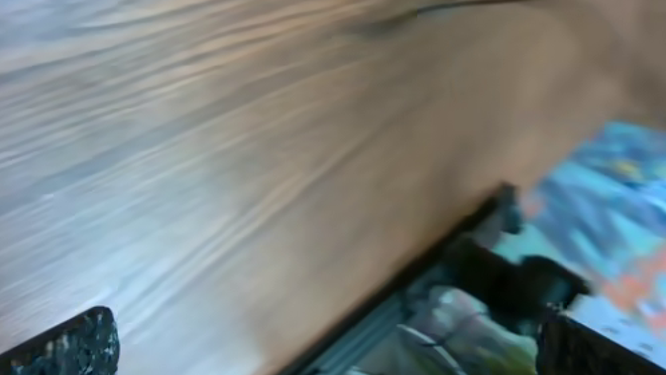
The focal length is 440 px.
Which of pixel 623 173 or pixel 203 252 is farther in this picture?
pixel 623 173

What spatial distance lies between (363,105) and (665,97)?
689 mm

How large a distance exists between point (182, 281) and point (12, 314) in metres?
0.109

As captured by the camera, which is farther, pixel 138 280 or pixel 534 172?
pixel 534 172

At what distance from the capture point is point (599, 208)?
3.438ft

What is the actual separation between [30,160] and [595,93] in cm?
81.5

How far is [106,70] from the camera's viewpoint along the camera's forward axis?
0.255 meters

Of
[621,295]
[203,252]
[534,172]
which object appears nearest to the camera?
[203,252]

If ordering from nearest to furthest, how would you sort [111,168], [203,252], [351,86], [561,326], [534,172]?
[561,326]
[111,168]
[203,252]
[351,86]
[534,172]

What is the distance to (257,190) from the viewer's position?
0.358 meters

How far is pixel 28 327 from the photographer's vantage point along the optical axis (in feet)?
0.917

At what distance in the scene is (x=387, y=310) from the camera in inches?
20.34

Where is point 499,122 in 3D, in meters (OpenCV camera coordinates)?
(0.219, -0.086, 0.569)

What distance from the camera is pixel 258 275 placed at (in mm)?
393

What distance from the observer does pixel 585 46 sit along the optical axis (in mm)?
651

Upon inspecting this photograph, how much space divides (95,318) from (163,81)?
0.728 feet

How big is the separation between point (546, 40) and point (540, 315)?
0.358 meters

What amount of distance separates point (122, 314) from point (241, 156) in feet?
0.476

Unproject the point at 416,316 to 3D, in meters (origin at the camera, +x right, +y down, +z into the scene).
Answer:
(0.107, 0.165, 0.559)

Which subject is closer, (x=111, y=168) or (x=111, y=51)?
(x=111, y=51)

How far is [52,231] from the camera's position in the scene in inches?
10.54

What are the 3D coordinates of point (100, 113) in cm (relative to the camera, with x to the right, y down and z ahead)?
(-14.1, -4.5, 26.1)

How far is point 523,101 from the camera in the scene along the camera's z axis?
591 millimetres
